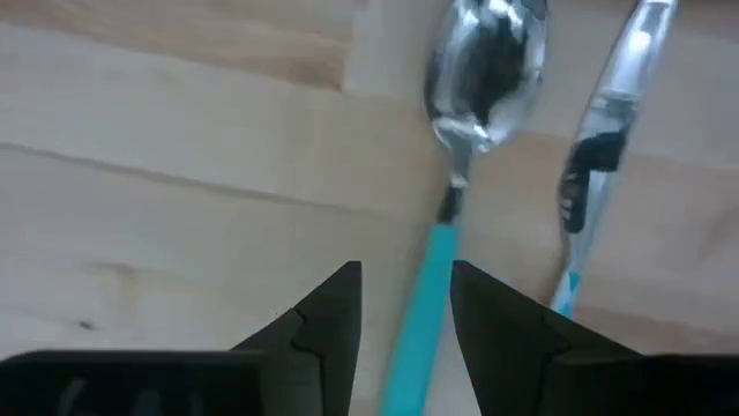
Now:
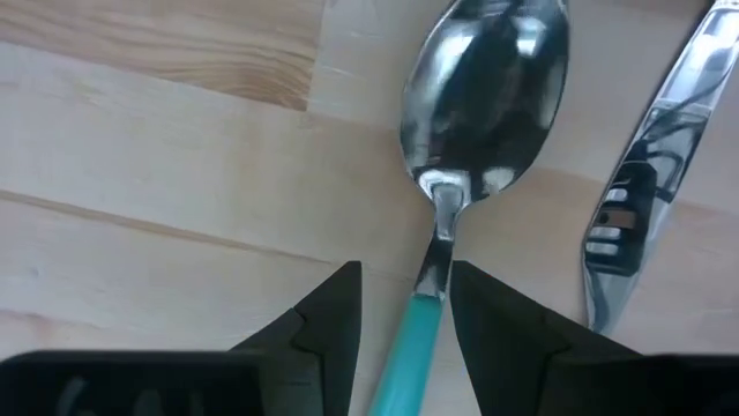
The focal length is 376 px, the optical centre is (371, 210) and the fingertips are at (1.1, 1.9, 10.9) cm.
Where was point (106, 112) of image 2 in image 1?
[183, 94]
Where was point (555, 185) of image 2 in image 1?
[536, 143]
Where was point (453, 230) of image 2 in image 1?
[465, 175]
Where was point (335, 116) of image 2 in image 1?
[366, 93]
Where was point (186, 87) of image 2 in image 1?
[248, 73]
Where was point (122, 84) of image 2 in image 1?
[197, 72]
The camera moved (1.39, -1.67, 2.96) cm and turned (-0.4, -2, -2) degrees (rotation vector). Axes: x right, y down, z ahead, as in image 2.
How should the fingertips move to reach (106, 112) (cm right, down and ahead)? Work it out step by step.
In image 1: (183, 94)
Lens distortion: small
Without the rotation = (183, 94) rotated by (0.4, 2, 2) degrees = (203, 87)
Shift in x = 203 - 106 = 97 px
Pixels from centre = 203 - 371 = -168 px
Depth = (focal length * move right - pixels from centre * move ahead) / shift = (376 * 1.39 - (-168) * 2.96) / 97 = (522.64 - (-497.28)) / 97 = 1019.92 / 97 = 10.5 cm
Right of the camera = (x - centre x) * depth / focal length = (106 - 371) * 10.5 / 376 = -7.4 cm
Down from the camera = (y - centre y) * depth / focal length = (112 - 210) * 10.5 / 376 = -2.7 cm
From the fingertips = (right, down, depth) - fingertips = (-7.4, -2.7, 10.5) - (1.1, 1.9, 10.9) = (-8.5, -4.6, -0.4) cm
Between the fingers? no
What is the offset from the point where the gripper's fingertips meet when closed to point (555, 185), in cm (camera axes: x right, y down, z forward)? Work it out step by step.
In image 1: (536, 143)
Lens distortion: small
Without the rotation = (536, 143) rotated by (0.4, 2, 2) degrees = (554, 145)
Shift in y = 145 - 185 = -40 px
Pixels from centre = 145 - 210 = -65 px
Depth = (focal length * move down - pixels from centre * move ahead) / shift = (376 * (-1.67) - (-65) * 2.96) / (-40) = (-627.92 - (-192.4)) / (-40) = -435.52 / (-40) = 10.9 cm
Right of the camera = (x - centre x) * depth / focal length = (555 - 371) * 10.9 / 376 = 5.3 cm
Down from the camera = (y - centre y) * depth / focal length = (185 - 210) * 10.9 / 376 = -0.7 cm
From the fingertips = (right, down, depth) - fingertips = (5.3, -0.7, 10.9) - (1.1, 1.9, 10.9) = (4.2, -2.6, 0.0) cm
Between the fingers? no
